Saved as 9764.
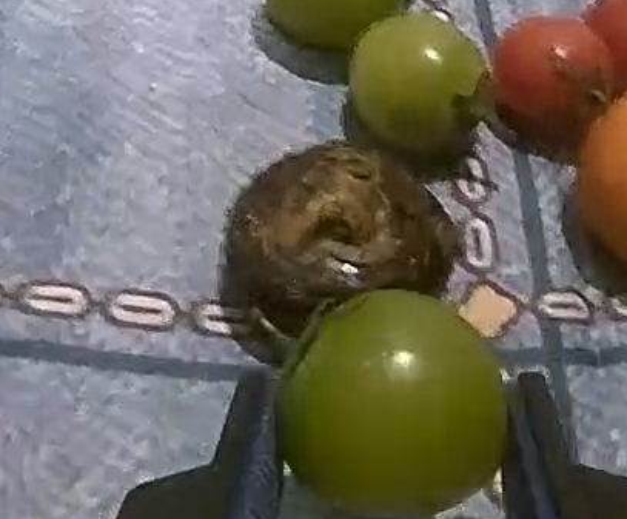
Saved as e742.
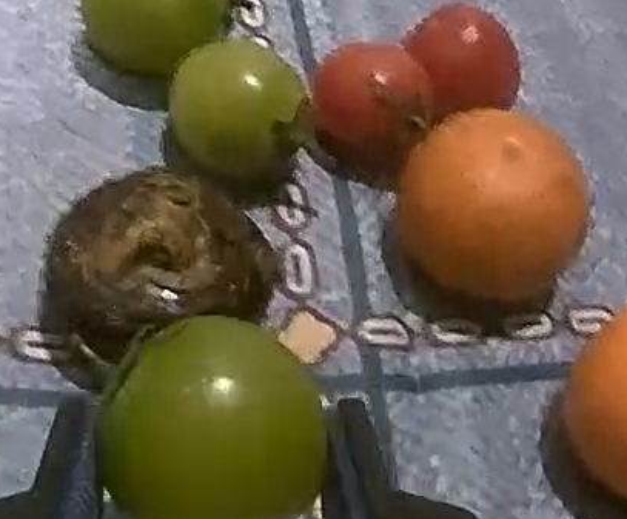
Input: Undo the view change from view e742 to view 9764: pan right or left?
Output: right
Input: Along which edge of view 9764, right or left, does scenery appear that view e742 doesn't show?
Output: left
